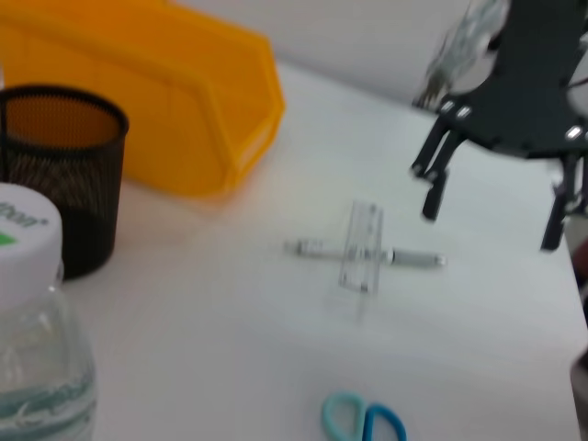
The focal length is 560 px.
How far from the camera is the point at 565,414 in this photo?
39.2 centimetres

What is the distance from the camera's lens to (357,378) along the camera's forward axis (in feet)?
1.201

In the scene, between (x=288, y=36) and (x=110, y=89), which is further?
(x=288, y=36)

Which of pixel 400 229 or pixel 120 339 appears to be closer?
pixel 120 339

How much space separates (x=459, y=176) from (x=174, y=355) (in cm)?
43.8

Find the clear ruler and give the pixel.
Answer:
(363,244)

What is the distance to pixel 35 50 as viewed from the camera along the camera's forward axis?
1.414ft

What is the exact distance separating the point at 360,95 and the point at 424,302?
1.394 ft

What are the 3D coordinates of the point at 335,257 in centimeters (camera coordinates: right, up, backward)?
(4.0, -2.9, -46.7)

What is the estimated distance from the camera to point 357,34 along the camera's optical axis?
2.610 ft

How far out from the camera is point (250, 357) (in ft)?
1.169

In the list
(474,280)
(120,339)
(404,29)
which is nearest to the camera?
(120,339)

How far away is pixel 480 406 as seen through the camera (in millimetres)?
376

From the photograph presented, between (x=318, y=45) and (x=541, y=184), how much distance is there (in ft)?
1.182

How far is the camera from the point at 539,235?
0.595 metres

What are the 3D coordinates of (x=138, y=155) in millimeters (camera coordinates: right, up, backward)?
(-122, 55, -459)

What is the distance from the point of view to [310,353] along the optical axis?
1.224 ft

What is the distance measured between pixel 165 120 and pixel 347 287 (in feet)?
0.627
